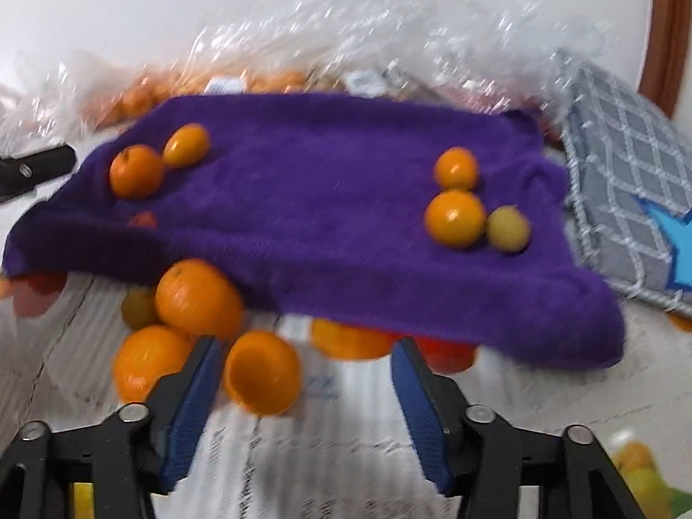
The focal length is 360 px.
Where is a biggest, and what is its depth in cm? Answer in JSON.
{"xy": [197, 300], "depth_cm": 14.7}
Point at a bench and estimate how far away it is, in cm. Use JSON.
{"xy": [300, 496], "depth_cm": 11.4}
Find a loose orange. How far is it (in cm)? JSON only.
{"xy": [264, 370], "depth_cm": 13.1}
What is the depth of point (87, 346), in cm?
16.5
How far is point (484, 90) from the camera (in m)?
0.31
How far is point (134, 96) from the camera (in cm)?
38.5
